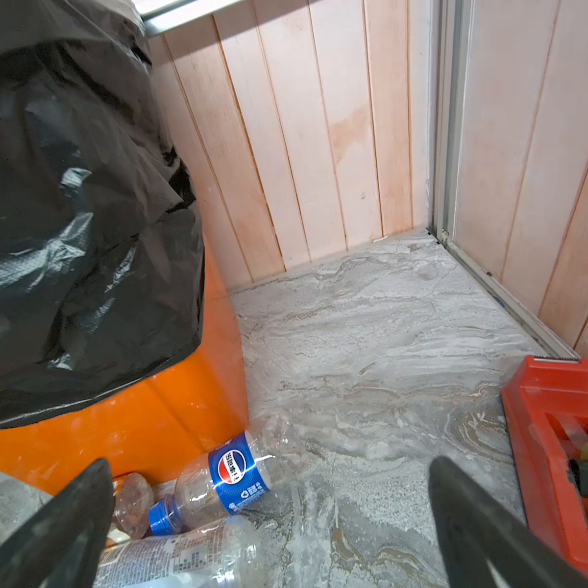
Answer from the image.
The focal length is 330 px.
**Which half of the photo would you search to find the part of the orange bin located at (159, 423), right or left? Return JSON.**
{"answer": "left"}

**Imagine wiping the image blank with a sideways stroke beginning at the left border. Does the orange bin located at (159, 423) vanish ahead of the centre point? Return JSON.**
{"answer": "yes"}

